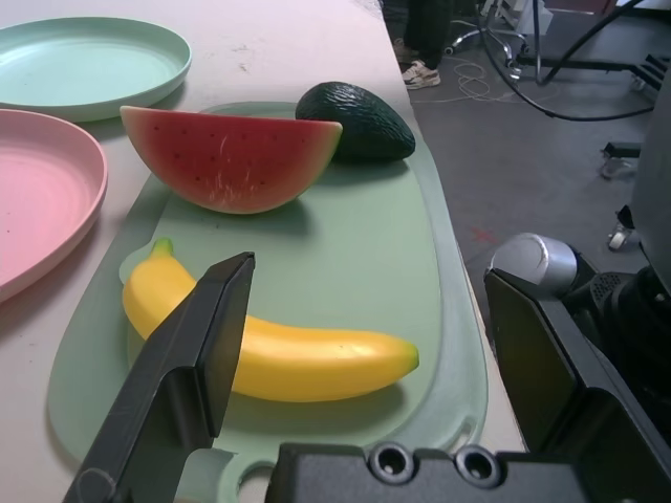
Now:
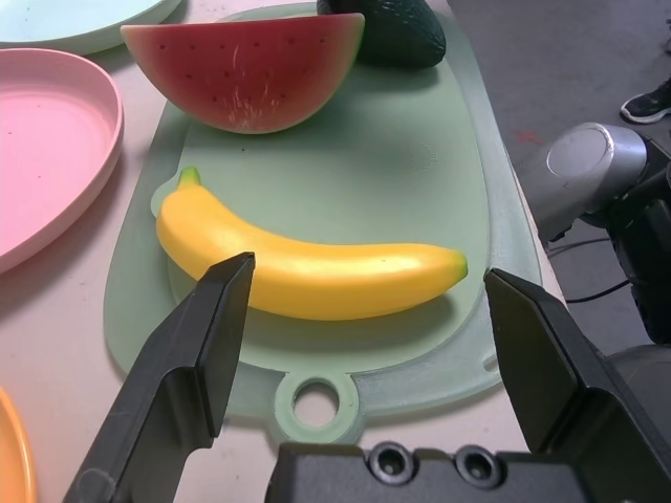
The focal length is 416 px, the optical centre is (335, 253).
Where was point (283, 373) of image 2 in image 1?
[231, 454]
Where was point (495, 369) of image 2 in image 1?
hidden
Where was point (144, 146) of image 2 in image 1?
[121, 212]
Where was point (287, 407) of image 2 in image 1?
[231, 491]
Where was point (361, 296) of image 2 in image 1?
[317, 379]
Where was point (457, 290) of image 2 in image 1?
[408, 380]
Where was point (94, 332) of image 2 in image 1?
[36, 397]
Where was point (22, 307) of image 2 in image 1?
out of view
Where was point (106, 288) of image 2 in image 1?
[58, 351]
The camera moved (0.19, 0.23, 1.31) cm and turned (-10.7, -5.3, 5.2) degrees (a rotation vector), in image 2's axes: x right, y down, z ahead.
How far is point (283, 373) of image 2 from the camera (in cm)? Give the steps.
Match in image 1: (231, 454)
Lens distortion: small
With the camera's turn undone = (231, 454) rotated by (10.7, 5.3, -5.2) degrees = (290, 369)
Disparity in x = 290 - 283 = 7 px, too small to triangulate
Depth by eye ~ 18.7 cm
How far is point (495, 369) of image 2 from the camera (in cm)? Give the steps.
Match in image 1: hidden, so can't triangulate
Depth by eye ~ 18.4 cm
